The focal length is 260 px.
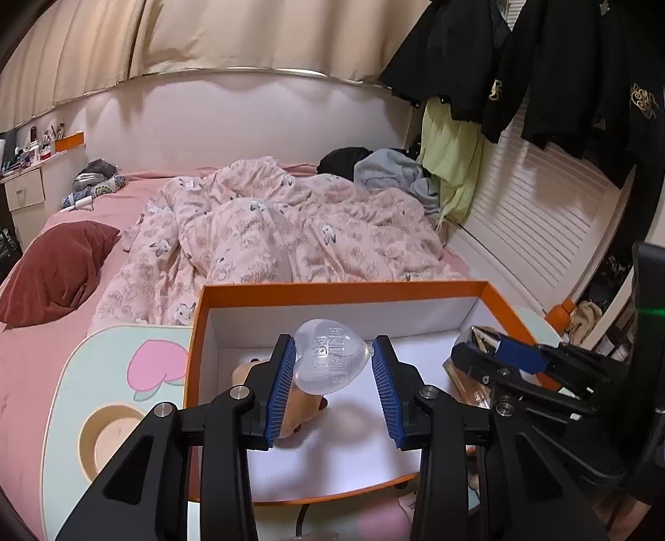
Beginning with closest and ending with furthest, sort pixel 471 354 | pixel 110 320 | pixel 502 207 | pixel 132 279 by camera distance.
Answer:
pixel 471 354, pixel 110 320, pixel 132 279, pixel 502 207

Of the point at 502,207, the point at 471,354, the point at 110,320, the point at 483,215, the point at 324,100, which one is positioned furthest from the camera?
the point at 324,100

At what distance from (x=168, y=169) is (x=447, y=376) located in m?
1.483

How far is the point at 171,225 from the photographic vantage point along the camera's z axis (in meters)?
0.626

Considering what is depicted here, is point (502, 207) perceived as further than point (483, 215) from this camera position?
No

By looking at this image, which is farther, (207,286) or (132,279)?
(132,279)

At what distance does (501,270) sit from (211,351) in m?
0.944

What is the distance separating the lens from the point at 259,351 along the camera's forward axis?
0.628 ft

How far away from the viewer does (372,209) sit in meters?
0.939

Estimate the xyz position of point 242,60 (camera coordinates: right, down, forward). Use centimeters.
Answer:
(-42.0, -98.5, 87.2)

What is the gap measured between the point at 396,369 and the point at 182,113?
4.702 feet

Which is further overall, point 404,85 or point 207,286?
point 404,85

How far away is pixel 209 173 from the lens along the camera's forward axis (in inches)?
44.82

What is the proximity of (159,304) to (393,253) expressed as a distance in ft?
2.029

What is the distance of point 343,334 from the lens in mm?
133

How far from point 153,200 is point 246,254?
62.8 cm

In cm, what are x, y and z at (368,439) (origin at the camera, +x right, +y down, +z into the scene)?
(2.5, 11.5, 15.1)

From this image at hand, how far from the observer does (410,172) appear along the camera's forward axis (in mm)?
1128

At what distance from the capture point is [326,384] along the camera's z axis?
0.118 meters

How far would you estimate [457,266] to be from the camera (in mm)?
937

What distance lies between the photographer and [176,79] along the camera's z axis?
84.7 cm

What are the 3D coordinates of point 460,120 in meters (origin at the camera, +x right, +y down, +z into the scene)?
(0.474, -0.558, 0.767)

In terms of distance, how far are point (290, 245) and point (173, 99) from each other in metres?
1.088
